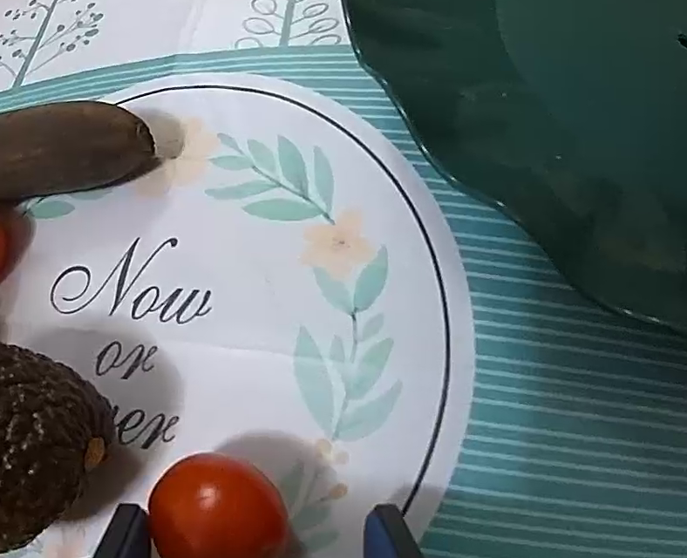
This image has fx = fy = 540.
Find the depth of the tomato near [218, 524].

Roughly 9.7 cm

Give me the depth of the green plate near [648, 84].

Roughly 14.9 cm

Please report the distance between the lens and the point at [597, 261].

Roughly 11.4 cm

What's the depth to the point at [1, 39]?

Roughly 22.0 cm

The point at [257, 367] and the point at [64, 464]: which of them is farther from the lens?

The point at [257, 367]

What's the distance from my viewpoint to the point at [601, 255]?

Roughly 11.6 cm

